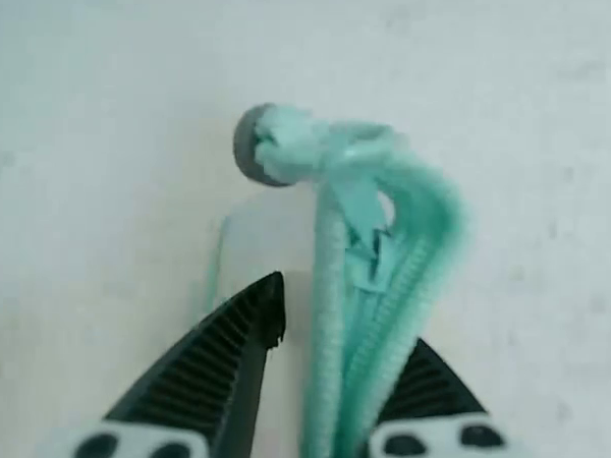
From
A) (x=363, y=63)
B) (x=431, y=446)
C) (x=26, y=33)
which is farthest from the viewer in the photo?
(x=26, y=33)

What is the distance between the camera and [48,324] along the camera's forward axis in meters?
0.292

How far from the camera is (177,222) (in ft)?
0.929

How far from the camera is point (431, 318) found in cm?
23.9

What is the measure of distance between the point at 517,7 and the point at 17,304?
0.352 metres

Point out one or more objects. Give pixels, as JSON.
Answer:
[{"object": "grey bead", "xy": [250, 150]}]

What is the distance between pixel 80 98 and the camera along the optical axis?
316 millimetres

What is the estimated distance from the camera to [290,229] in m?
0.252

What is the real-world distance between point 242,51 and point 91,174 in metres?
0.126

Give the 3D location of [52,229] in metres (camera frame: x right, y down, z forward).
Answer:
(-0.163, 0.000, 0.303)

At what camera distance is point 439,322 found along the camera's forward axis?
0.238 m

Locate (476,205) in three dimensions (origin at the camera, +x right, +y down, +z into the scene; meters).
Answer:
(0.092, -0.013, 0.244)

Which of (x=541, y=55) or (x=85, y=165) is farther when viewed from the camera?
(x=85, y=165)

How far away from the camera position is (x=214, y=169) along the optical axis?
28.4 centimetres

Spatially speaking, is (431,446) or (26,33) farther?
(26,33)

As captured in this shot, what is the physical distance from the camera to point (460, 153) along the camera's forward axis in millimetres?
251

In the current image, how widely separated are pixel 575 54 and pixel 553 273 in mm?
120

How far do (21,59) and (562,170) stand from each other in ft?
1.187
